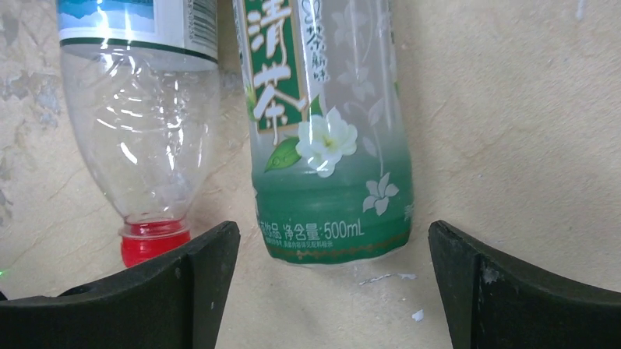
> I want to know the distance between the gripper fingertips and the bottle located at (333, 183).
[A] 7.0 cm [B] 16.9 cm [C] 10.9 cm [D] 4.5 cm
D
